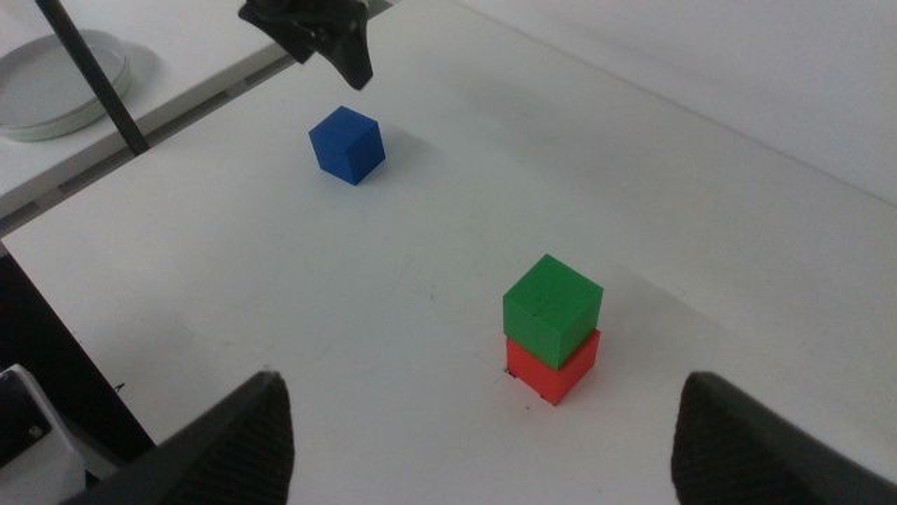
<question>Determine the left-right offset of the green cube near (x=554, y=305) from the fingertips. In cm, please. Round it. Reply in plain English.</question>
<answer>About 6 cm to the right, I think.</answer>
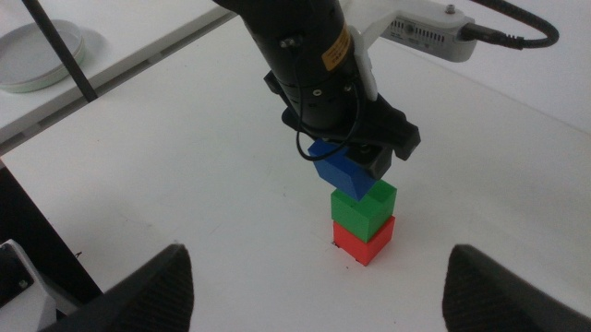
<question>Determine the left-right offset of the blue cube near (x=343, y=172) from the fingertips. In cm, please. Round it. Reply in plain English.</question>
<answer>About 3 cm to the right, I think.</answer>
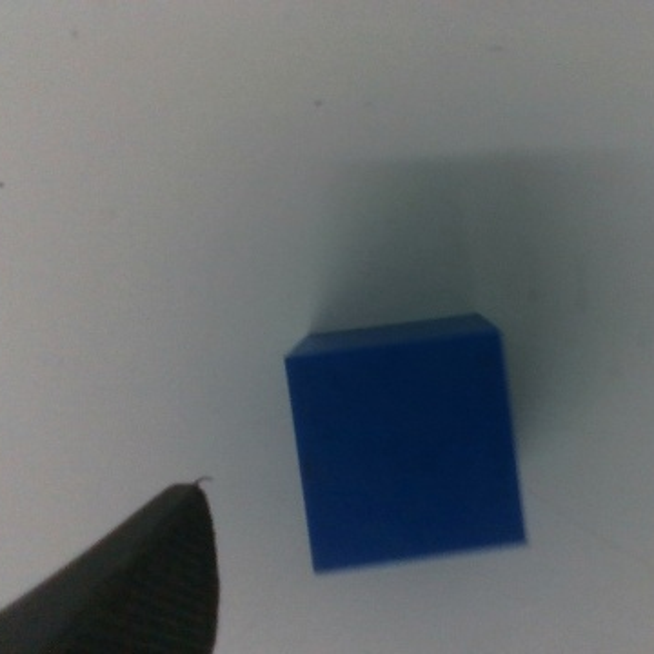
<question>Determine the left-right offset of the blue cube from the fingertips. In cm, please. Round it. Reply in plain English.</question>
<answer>About 1 cm to the left, I think.</answer>
